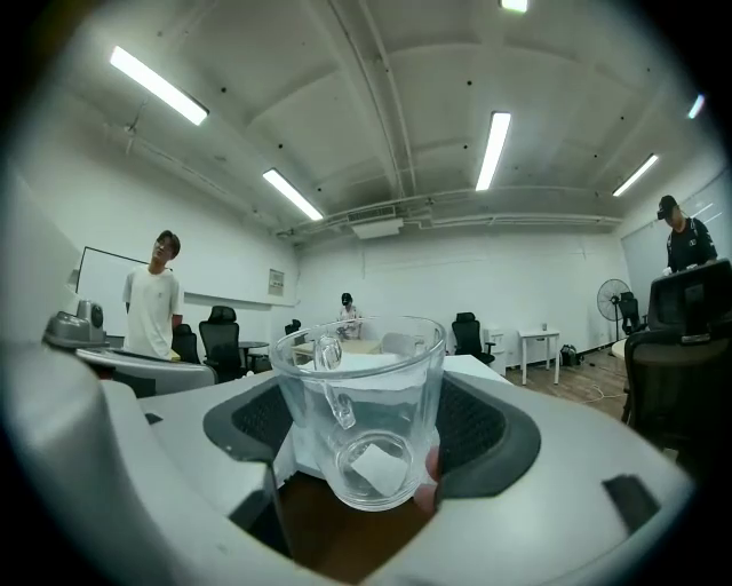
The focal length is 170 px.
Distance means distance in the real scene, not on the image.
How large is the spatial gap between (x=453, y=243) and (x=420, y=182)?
4.679 feet

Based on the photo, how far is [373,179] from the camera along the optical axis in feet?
9.466

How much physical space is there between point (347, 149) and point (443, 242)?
8.431 ft

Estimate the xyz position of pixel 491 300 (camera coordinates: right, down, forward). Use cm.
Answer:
(245.9, 18.6, 297.0)

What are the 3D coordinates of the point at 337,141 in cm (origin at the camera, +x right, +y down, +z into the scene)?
(-41.5, -221.3, 207.2)

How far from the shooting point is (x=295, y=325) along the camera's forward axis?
11.906 feet

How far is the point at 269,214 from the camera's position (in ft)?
10.131

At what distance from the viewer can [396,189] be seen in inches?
119.55

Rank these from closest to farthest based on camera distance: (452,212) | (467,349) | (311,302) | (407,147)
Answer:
(407,147), (467,349), (452,212), (311,302)

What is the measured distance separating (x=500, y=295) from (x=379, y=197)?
3187 mm

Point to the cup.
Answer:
[363,412]

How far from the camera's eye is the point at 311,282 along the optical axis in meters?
4.433

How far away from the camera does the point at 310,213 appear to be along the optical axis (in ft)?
9.004

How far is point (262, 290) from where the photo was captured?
11.532ft

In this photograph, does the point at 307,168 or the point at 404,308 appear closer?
the point at 307,168

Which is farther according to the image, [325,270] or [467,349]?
[325,270]

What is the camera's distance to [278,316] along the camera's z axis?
395.1cm

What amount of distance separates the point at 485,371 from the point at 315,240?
484.6cm
